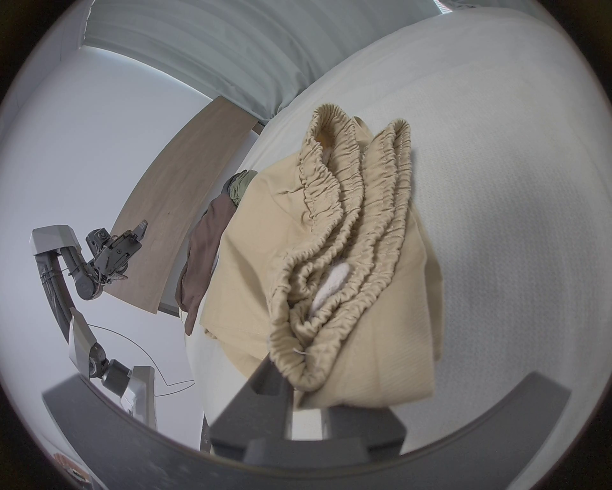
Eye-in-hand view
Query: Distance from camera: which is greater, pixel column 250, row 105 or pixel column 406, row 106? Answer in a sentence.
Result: My answer is pixel column 250, row 105.
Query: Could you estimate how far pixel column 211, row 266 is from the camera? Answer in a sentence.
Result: It's about 37.3 cm away.
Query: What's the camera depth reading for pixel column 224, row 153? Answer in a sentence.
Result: It's 94.2 cm away.
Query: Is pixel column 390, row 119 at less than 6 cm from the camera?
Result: Nope.
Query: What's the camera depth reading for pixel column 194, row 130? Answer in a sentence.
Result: It's about 81.5 cm away.
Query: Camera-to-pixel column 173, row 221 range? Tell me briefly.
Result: About 73.6 cm.
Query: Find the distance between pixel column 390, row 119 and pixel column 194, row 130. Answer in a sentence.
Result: The distance is about 123.6 cm.
